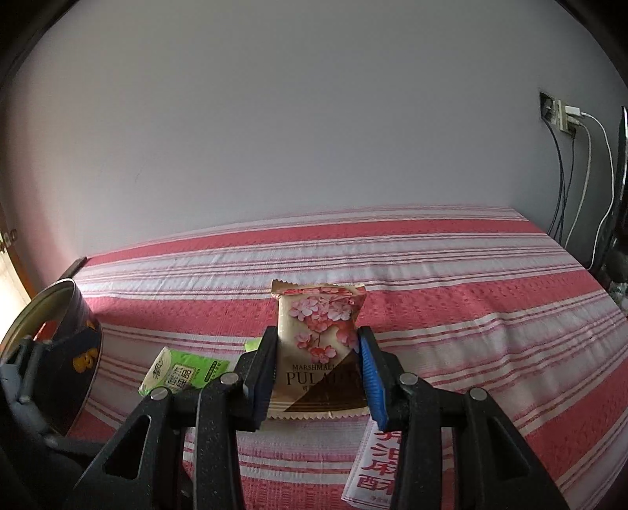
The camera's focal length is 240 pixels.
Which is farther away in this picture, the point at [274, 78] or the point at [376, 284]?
the point at [274, 78]
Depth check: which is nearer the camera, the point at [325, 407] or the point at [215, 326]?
the point at [325, 407]
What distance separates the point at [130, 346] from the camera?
about 7.6 inches
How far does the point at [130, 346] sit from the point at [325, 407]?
about 9.0 inches
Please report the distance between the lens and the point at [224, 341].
about 7.8 inches
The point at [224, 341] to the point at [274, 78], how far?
about 14.6 inches
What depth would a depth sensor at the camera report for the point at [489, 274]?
about 9.0 inches
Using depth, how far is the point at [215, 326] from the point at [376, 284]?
about 6.5 inches
